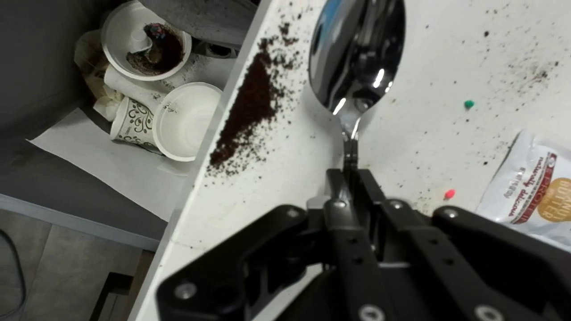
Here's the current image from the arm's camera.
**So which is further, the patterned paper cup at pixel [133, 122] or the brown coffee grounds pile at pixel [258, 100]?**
patterned paper cup

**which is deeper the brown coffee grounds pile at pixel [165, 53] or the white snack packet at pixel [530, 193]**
brown coffee grounds pile

